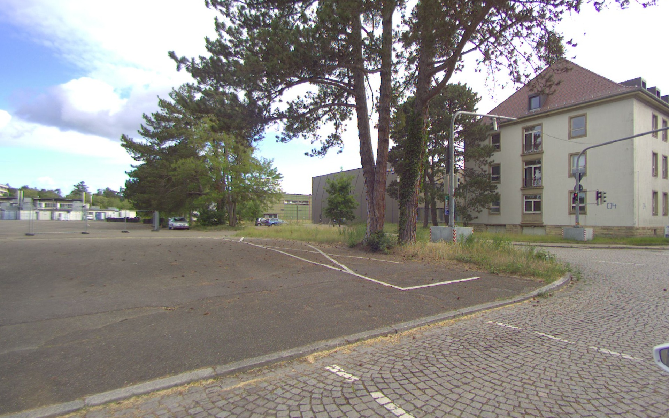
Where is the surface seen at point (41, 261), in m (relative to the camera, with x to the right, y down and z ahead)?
(-7.41, 1.20, 8.60)

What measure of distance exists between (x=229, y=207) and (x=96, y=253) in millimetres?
32391

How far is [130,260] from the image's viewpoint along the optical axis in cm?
910

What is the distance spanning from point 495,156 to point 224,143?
1341 inches

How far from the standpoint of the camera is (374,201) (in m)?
14.1

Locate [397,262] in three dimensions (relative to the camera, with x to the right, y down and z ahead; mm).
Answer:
(1744, 1430, 9987)

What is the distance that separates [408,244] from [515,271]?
4634 mm

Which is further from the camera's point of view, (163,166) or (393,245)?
(163,166)

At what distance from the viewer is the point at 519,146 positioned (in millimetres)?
37081

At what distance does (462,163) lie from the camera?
4303 cm

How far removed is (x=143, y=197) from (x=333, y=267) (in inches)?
1525

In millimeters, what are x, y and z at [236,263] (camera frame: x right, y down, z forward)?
(-2666, 1336, 9130)

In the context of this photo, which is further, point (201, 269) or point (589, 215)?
point (589, 215)

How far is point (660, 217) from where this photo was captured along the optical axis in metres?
33.6

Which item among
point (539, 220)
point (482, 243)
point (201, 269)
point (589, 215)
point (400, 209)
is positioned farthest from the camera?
point (539, 220)

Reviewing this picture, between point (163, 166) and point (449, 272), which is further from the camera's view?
point (163, 166)

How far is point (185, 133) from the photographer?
44.2m

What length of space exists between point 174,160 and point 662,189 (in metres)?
54.7

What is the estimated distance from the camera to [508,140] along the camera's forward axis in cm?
3807

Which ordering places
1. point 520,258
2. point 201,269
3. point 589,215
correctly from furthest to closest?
point 589,215
point 520,258
point 201,269

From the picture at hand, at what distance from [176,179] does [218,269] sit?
1711 inches

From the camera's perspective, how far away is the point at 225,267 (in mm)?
8506

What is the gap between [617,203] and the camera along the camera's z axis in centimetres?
2982
